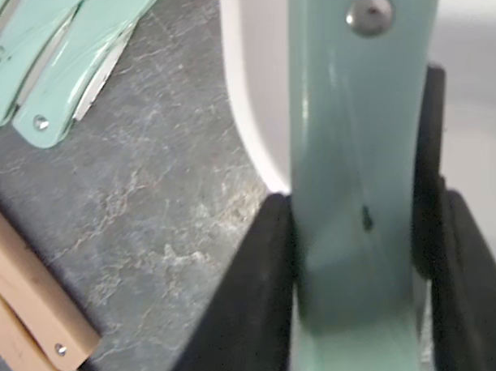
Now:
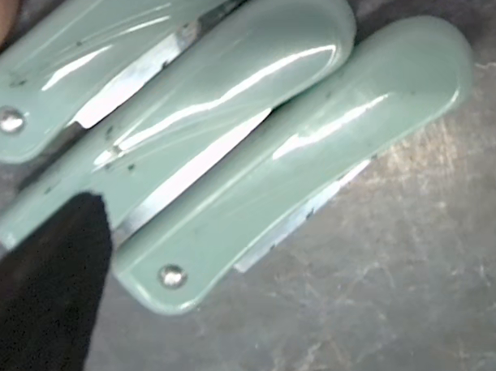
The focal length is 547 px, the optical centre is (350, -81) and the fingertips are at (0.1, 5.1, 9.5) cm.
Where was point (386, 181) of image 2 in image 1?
[147, 56]
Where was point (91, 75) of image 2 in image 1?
out of view
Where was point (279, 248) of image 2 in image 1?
[99, 105]
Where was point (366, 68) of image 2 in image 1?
out of view
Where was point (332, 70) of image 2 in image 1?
out of view
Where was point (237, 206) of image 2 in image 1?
[61, 73]
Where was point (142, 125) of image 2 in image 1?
[10, 32]
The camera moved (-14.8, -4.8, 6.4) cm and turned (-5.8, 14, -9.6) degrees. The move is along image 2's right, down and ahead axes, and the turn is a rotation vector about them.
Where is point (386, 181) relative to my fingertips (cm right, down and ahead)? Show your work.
Same point in image 1: (147, 56)
Lens distortion: small
Without the rotation = (147, 56) rotated by (5.8, -14, 9.6) degrees = (-37, -39)
Parallax in x = -37 - 386 = -423 px
Pixels from centre = -37 - 350 = -387 px
Depth = (focal length * move right - pixels from centre * move ahead) / parallax = (547 * (-14.8) - (-387) * 6.4) / (-423) = (-8095.6 - (-2476.8)) / (-423) = -5618.8 / (-423) = 13.3 cm
Right of the camera ≈ 0.9 cm
Down from the camera ≈ 6.0 cm
Offset = (right, down, depth) - fingertips = (0.9, 6.0, 13.3) - (0.1, 5.1, 9.5) = (0.8, 0.9, 3.8) cm
Between the fingers? no
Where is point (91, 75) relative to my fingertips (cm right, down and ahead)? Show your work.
Same point in image 1: out of view, so can't triangulate
Depth by eye ≈ 12.1 cm
Right of the camera ≈ -5.8 cm
Down from the camera ≈ 3.2 cm
Offset = (right, down, depth) - fingertips = (-5.8, 3.2, 12.1) - (0.1, 5.1, 9.5) = (-5.9, -1.9, 2.6) cm
Between the fingers? no
